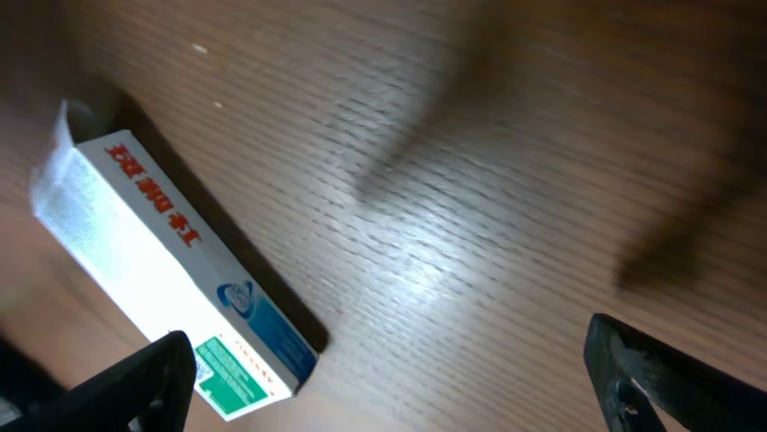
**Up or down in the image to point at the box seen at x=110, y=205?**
up

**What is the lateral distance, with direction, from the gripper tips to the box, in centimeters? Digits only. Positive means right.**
-10.1

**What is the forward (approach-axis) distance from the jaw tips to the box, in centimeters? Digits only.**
6.0

